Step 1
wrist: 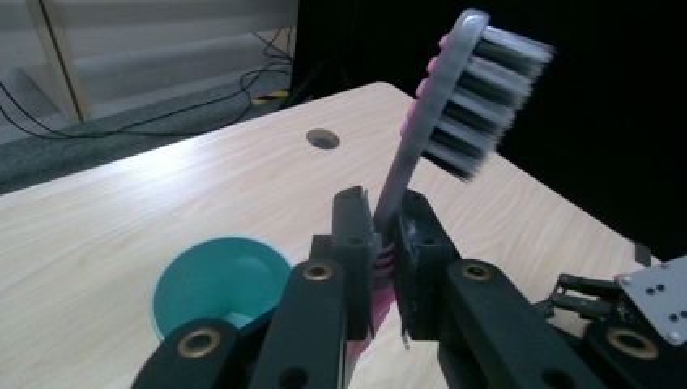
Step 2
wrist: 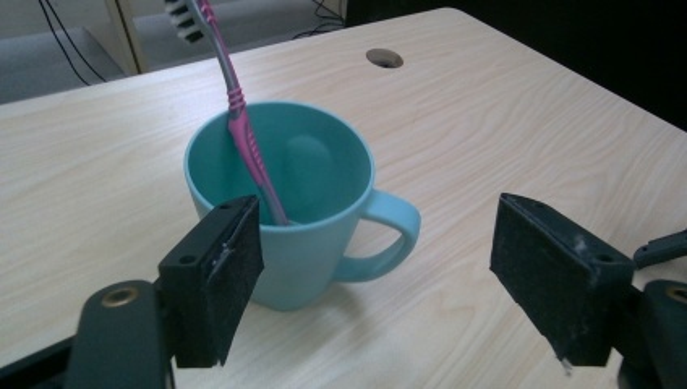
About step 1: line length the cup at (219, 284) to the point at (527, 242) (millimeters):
390
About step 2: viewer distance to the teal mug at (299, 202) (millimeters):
240
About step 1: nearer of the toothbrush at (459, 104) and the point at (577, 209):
toothbrush at (459, 104)
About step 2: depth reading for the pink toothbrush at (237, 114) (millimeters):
174
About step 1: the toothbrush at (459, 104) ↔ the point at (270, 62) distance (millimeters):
2115
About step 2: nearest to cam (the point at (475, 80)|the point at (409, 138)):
point at (409, 138)
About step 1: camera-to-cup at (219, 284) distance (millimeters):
262
